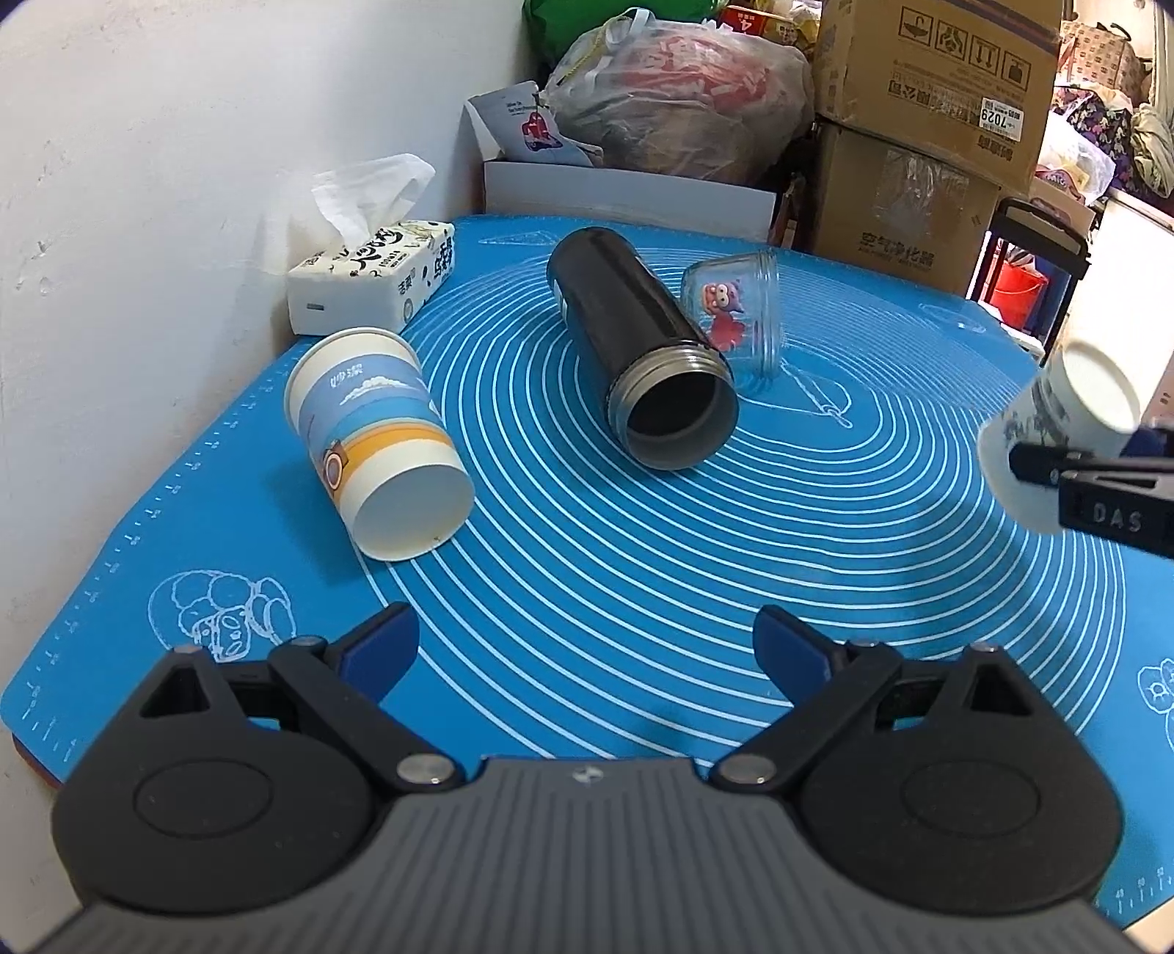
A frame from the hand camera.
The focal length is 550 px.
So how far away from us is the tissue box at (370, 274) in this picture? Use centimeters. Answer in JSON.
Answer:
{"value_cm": 31.9}
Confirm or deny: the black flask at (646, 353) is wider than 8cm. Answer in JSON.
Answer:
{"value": false}
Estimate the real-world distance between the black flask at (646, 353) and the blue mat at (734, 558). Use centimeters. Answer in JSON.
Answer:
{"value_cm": 9.6}
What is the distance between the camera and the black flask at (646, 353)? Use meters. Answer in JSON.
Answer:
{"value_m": 0.234}
